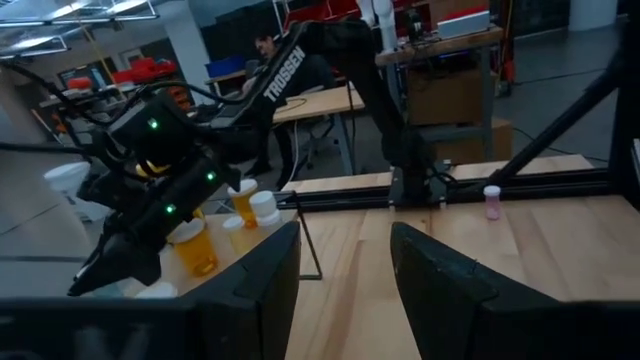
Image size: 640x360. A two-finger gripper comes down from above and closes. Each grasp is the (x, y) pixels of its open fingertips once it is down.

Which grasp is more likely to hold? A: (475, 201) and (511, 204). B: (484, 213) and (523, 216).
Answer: A

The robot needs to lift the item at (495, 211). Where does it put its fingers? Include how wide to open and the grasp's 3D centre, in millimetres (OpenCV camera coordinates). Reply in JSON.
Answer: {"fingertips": [[475, 202], [510, 205]], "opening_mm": 62, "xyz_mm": [324, 39, 613]}

